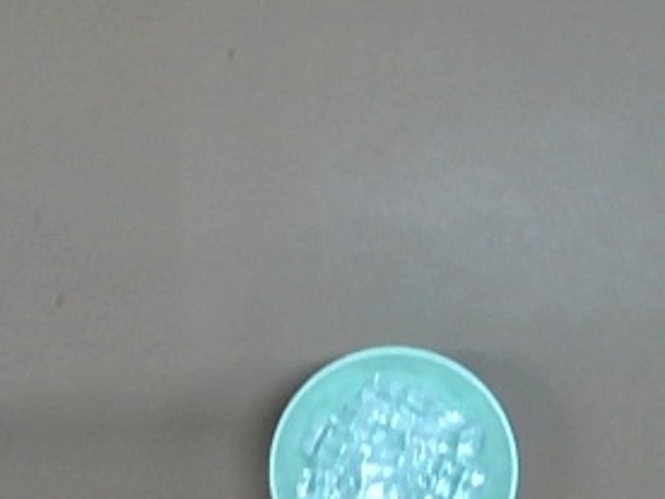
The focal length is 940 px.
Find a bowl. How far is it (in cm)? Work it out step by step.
Location: (393, 473)
Edges: (268, 471), (519, 471)
Apparent size = 519 − 268 = 251 px
True size ≈ 13.8 cm
Depth = focal length × true size ÷ apparent size = 940 × 13.8 ÷ 251 = 51.7 cm
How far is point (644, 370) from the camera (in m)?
0.553
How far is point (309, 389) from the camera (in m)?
0.506
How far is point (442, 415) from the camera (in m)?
0.535
